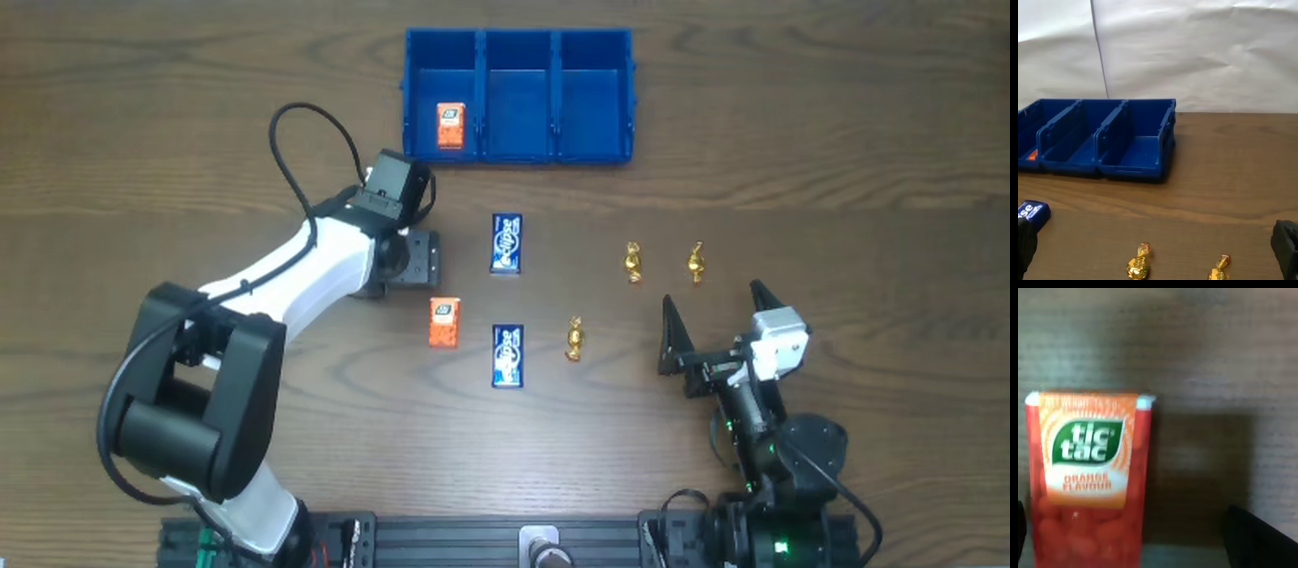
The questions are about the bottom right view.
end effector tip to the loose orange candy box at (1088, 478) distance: 0.027 metres.
